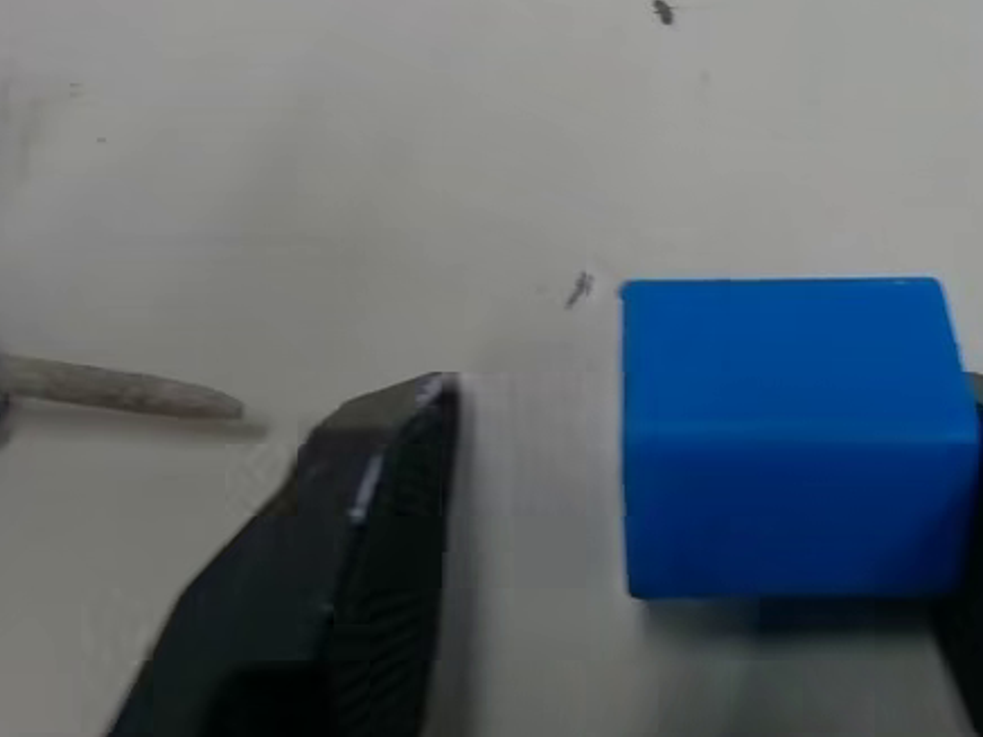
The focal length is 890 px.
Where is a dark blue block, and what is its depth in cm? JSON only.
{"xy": [794, 436], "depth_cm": 7.3}
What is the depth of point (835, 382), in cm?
7.7
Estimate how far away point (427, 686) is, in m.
0.082
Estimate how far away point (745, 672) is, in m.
0.084
